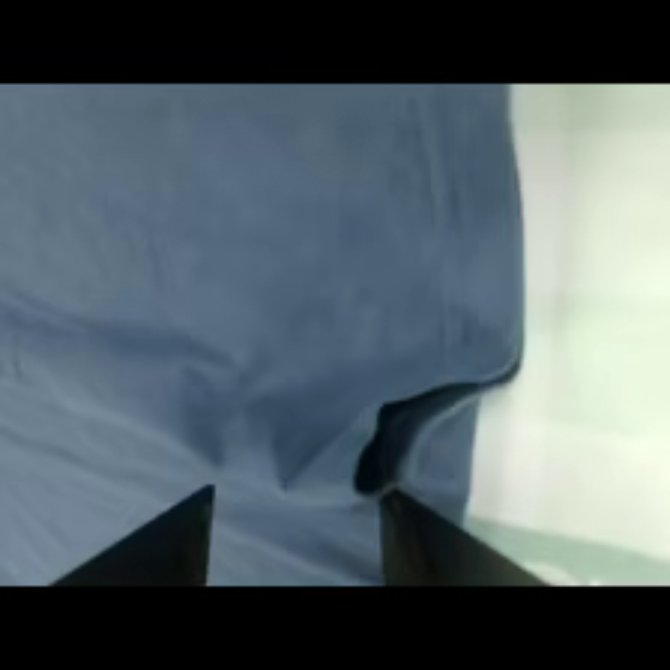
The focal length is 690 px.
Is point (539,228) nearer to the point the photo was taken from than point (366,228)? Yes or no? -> Yes.
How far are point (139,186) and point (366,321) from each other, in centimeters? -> Approx. 9.3 cm.
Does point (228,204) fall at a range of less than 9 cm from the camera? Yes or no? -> No.
